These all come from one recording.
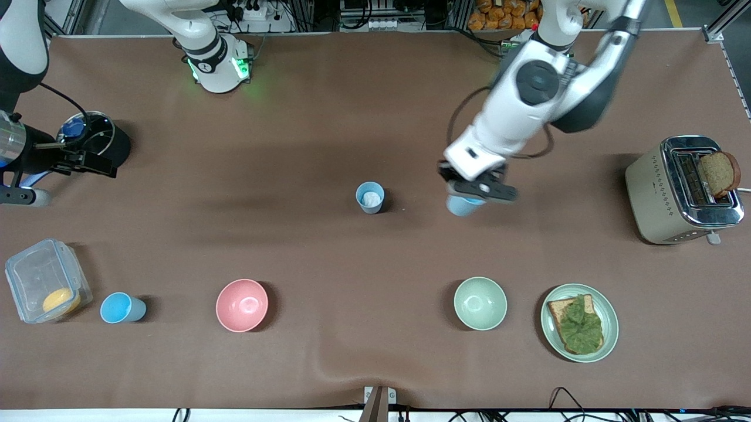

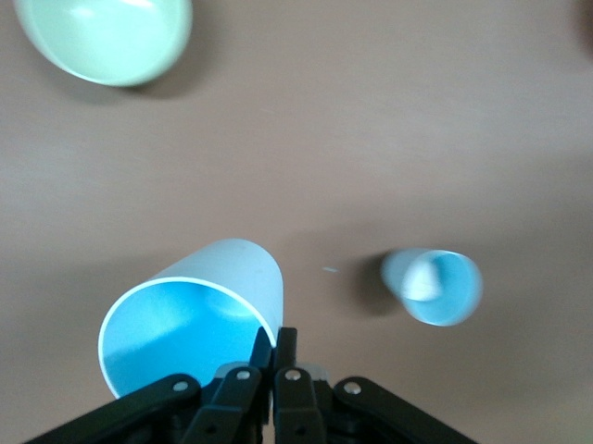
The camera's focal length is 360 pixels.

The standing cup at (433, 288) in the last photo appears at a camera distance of 40.6 centimeters.
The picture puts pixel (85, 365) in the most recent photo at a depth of 39.2 centimeters.
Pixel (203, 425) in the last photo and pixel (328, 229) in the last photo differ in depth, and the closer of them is pixel (203, 425) in the last photo.
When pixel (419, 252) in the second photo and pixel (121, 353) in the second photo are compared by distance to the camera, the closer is pixel (121, 353) in the second photo.
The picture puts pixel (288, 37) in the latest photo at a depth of 38.5 centimeters.
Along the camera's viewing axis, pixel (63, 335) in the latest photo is 38.5 centimeters out.
